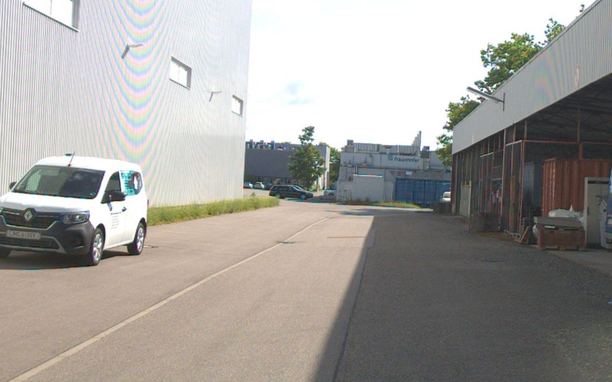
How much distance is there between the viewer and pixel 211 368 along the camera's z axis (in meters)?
7.71

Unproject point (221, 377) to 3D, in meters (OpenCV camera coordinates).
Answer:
(-0.67, 1.43, 7.22)

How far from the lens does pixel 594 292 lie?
13.7 m

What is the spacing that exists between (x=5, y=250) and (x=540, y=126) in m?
34.7

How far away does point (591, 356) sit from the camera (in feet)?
27.1

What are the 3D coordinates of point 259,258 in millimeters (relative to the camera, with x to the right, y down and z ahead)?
(-1019, 1425, 19948)

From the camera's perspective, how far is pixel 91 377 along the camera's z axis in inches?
292

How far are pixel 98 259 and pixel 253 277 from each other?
2734 millimetres

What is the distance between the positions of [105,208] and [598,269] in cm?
976

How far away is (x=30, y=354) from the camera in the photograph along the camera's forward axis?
8.44 m

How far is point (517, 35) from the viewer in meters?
69.7

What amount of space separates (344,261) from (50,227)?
6304 mm

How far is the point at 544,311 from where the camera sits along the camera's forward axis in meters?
11.3

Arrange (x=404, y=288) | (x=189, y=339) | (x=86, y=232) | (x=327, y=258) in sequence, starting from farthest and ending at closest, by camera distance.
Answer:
1. (x=327, y=258)
2. (x=86, y=232)
3. (x=404, y=288)
4. (x=189, y=339)

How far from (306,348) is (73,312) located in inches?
139

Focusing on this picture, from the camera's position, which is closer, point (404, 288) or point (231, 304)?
point (231, 304)

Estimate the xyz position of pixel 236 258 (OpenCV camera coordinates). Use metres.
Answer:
(-1.49, 1.39, 19.49)

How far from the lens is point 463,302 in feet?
39.8

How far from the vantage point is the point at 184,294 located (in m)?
13.1

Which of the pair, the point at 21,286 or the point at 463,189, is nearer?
the point at 21,286

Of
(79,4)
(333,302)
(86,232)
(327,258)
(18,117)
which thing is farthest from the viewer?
(79,4)

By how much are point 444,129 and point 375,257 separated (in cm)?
5287

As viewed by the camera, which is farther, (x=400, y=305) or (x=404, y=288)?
(x=404, y=288)
